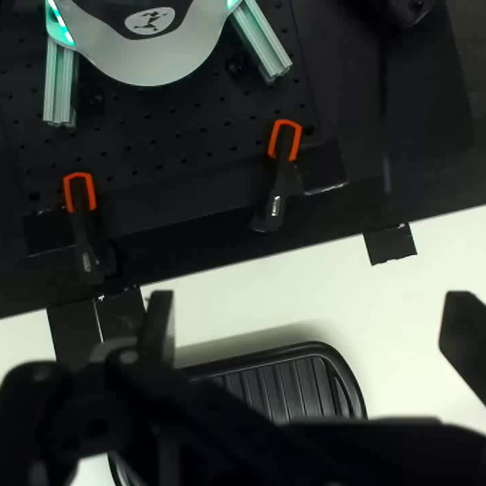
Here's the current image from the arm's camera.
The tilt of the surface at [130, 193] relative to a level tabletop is 1 degree.
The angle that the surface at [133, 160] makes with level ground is 3 degrees.
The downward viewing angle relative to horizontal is 87 degrees.
